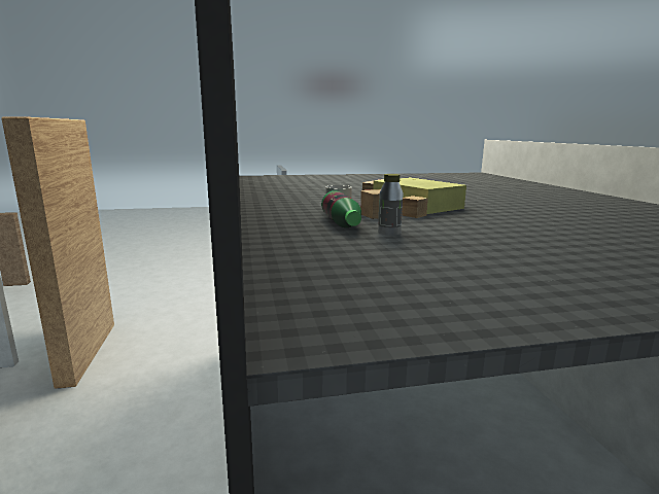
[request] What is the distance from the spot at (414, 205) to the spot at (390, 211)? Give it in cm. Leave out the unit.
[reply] 19.0
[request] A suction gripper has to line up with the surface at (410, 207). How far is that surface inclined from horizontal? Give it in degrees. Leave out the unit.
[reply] 90
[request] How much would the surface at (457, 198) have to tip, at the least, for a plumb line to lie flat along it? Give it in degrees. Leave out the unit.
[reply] 0
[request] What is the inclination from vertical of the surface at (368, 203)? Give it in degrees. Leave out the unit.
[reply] 0
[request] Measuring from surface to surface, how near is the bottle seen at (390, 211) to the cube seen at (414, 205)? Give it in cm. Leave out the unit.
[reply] 14.2
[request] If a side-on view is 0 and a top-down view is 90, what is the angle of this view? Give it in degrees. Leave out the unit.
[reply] 16
